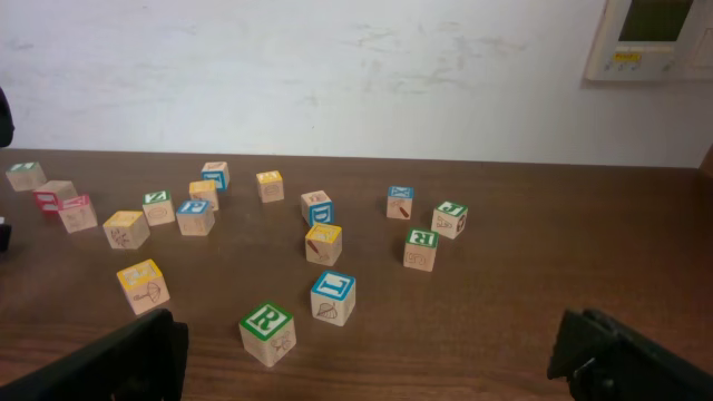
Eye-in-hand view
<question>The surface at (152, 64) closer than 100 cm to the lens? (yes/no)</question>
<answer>yes</answer>
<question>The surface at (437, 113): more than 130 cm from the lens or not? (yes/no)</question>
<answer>no</answer>
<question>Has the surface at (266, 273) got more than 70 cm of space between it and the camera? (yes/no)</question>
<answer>no</answer>
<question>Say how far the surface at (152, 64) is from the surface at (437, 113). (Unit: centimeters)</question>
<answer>47.8 cm</answer>
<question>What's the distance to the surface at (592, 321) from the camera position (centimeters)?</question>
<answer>7.6 cm</answer>
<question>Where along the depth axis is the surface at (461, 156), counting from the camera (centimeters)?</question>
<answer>65.5 cm</answer>
